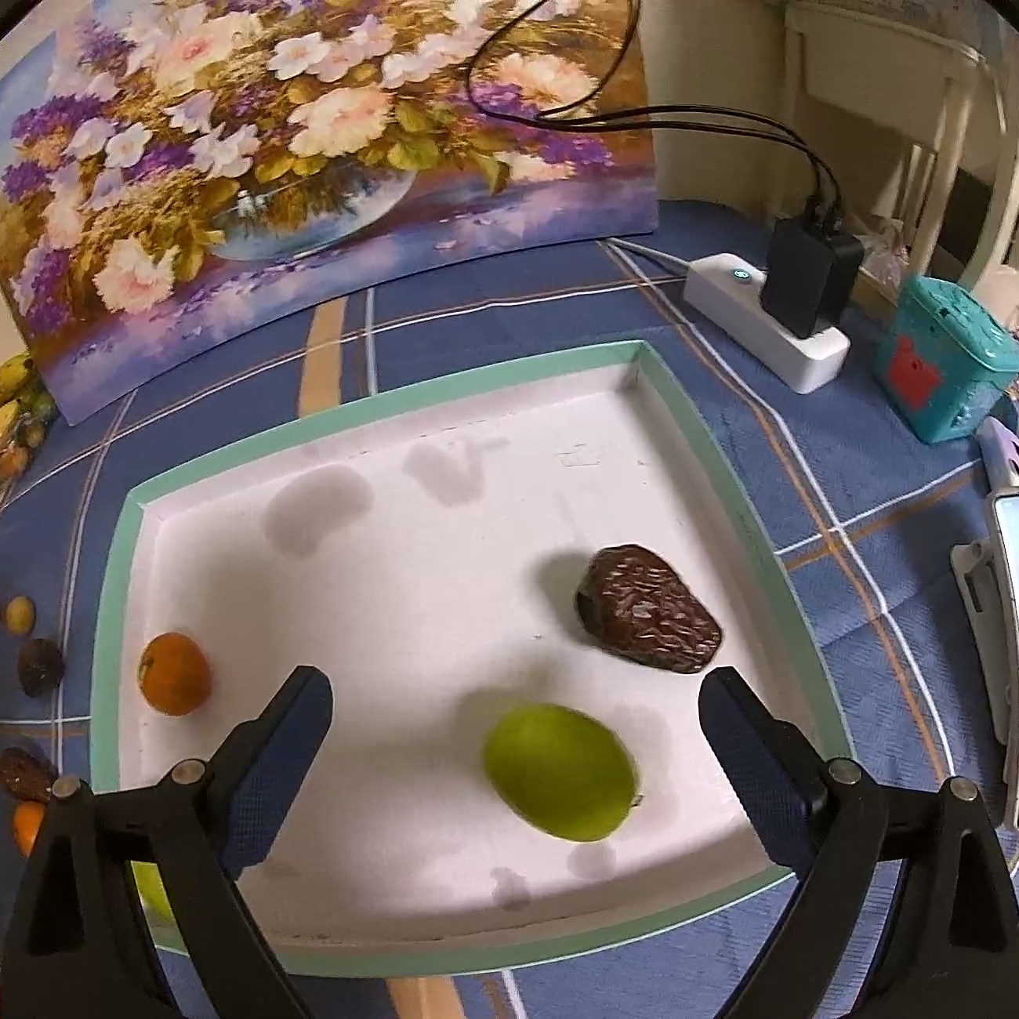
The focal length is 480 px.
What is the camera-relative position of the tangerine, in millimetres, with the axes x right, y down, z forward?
(-138, 56, 156)
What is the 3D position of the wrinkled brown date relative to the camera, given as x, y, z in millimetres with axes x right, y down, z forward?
(45, 27, 151)
